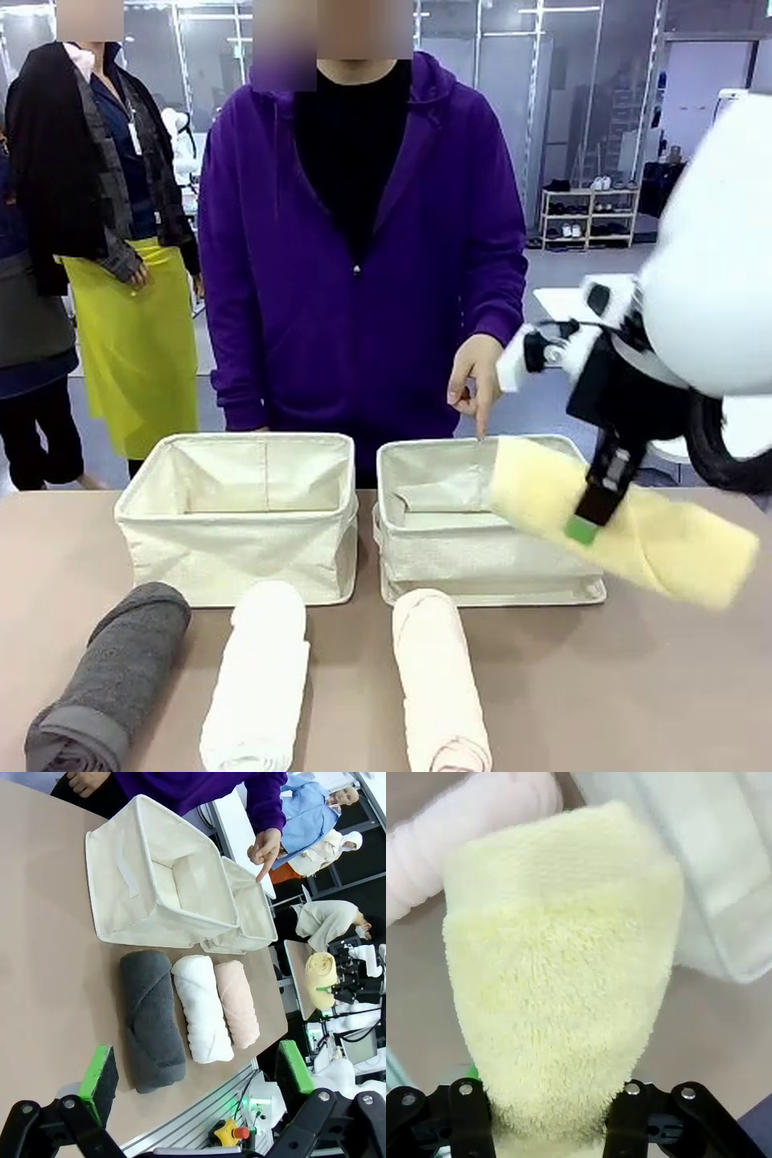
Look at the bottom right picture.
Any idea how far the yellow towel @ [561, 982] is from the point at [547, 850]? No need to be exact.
0.03 metres
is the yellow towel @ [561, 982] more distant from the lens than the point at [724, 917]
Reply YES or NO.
NO
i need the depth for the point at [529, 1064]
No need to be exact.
0.10 metres
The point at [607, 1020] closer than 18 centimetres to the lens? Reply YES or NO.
YES
